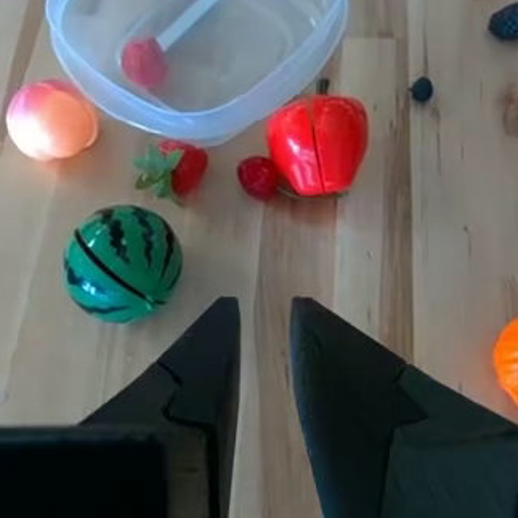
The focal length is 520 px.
### Hit the glowing peach-coloured ball at pixel (x=50, y=114) sideways toward the nearest side edge of the frame. Which way is that, right or left?
left

### If this camera image were flipped horizontally once, which side of the glowing peach-coloured ball at pixel (x=50, y=114) would the strawberry at pixel (x=175, y=162) be on: right or left?
left

